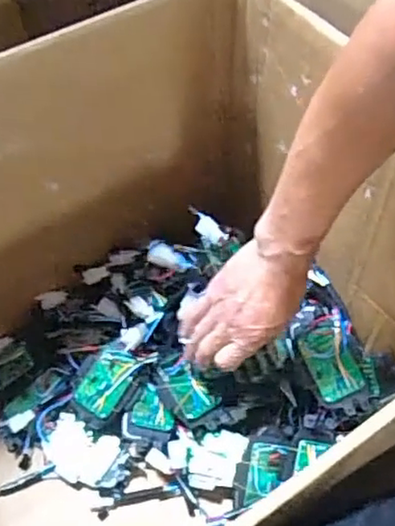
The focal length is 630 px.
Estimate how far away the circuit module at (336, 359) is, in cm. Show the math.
Edge pixels: (320, 323), (350, 397)
True span ≈ 8.9 cm
Span in pixels = √((350 - 320)² + (397 - 323)²) = 80 px
Distance = focal length × true span / span in pixels = 630 × 8.9 / 80 = 70.1 cm
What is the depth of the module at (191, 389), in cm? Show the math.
Edge pixels: (159, 360), (211, 414)
True span ≈ 8.7 cm
Span in pixels = √((211 - 159)² + (414 - 360)²) = 75 px
Distance = focal length × true span / span in pixels = 630 × 8.7 / 75 = 73.1 cm
